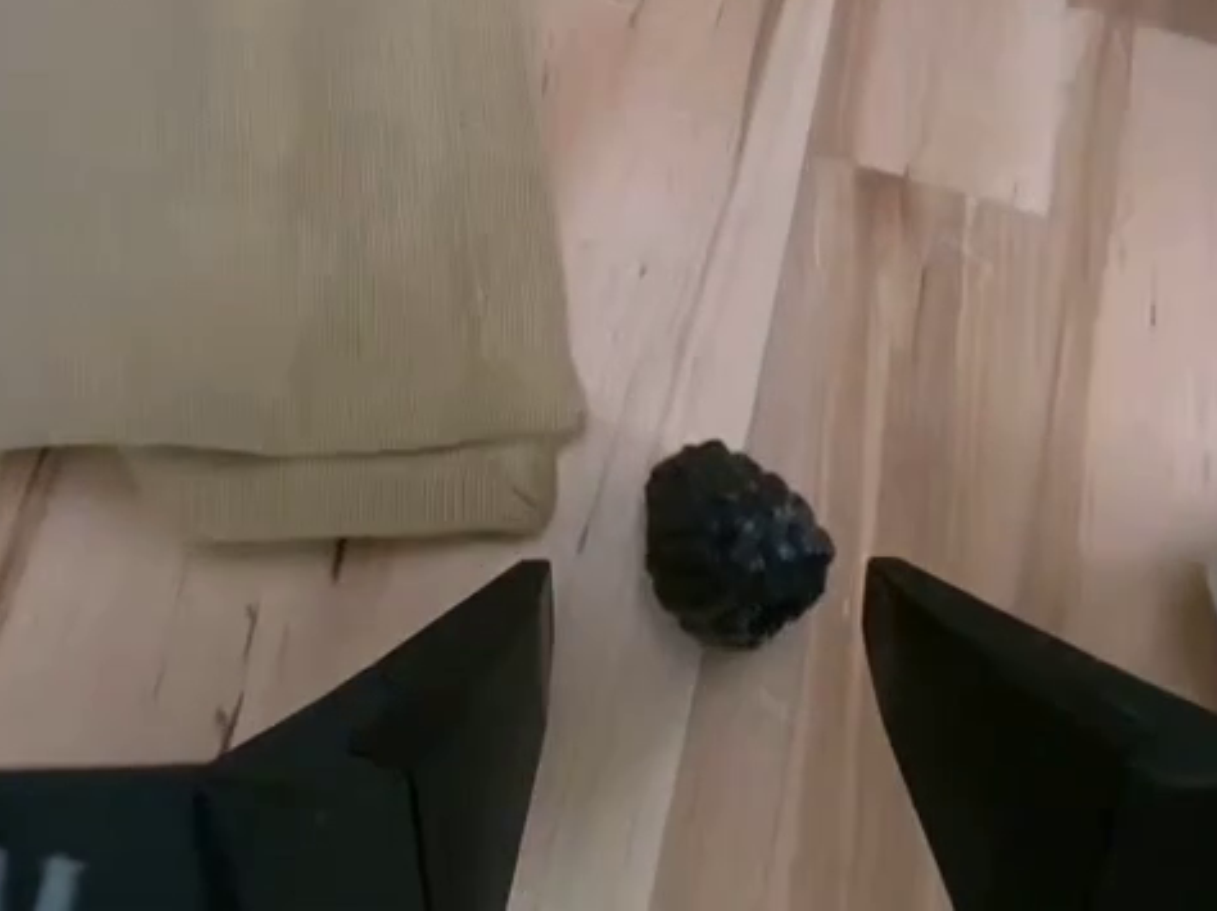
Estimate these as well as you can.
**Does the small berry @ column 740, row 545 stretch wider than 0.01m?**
yes

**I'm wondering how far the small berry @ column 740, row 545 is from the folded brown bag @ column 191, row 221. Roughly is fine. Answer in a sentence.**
It's about 0.09m.

